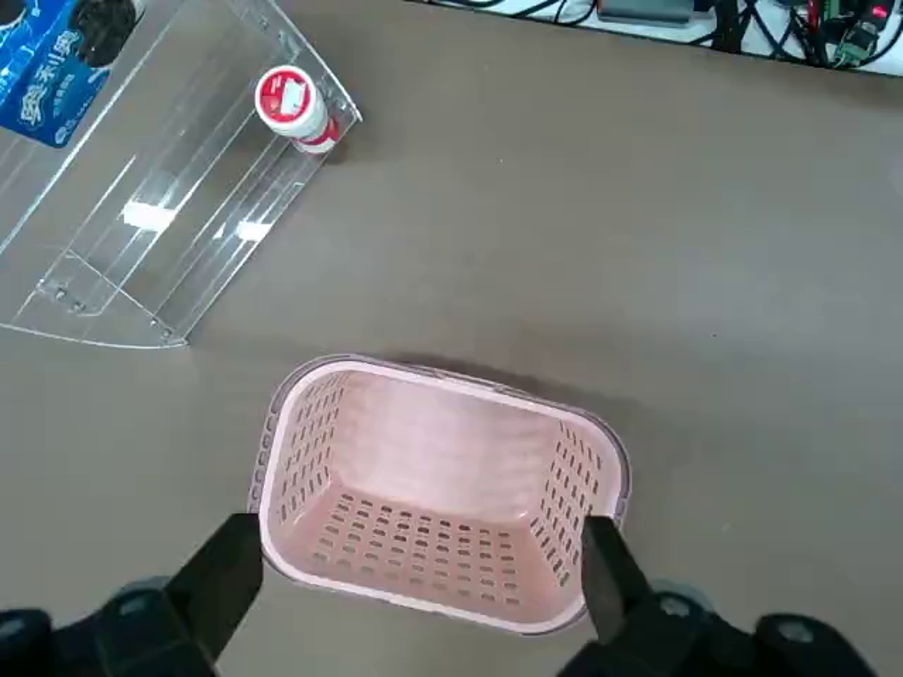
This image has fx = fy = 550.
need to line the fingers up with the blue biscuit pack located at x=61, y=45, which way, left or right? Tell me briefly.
left
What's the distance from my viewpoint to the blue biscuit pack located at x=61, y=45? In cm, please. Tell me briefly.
33.9 centimeters.
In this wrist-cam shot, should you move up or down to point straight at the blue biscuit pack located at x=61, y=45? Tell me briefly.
That's a move up.
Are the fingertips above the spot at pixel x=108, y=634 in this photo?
Yes.
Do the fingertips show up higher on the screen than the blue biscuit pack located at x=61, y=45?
No.
